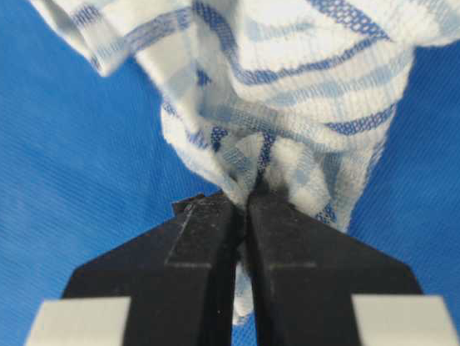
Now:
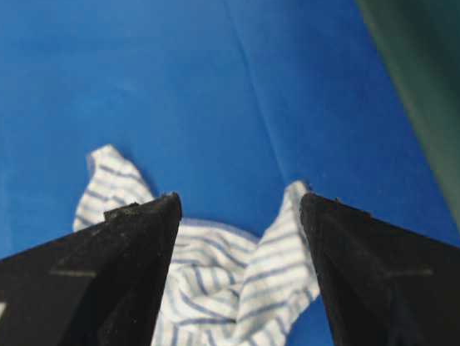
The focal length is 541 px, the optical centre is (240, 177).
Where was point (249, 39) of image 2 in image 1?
out of view
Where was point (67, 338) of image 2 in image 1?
on the gripper
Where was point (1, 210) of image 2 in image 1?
out of view
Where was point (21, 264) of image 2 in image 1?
on the gripper
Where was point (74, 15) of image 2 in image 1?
out of view
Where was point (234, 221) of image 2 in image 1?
out of view
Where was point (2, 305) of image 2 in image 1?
on the gripper
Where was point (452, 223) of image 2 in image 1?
out of view
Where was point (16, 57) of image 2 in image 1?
out of view
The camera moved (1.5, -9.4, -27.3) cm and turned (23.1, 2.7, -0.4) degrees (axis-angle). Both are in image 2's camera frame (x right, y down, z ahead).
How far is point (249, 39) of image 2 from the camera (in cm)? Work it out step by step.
Match in image 1: out of view, so can't triangulate
Estimated depth ~ 58.0 cm
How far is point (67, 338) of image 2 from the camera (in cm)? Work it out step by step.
Match in image 1: it moves with the camera, so can't triangulate
Estimated depth ~ 7.7 cm
